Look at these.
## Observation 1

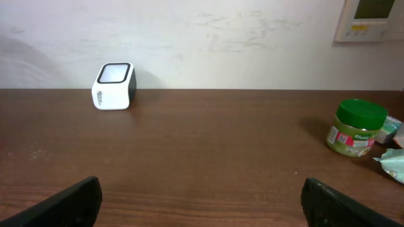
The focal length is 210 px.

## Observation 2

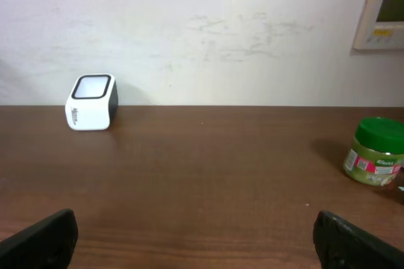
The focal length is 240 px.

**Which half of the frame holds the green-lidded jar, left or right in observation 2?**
Right.

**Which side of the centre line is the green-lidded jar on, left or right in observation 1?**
Right.

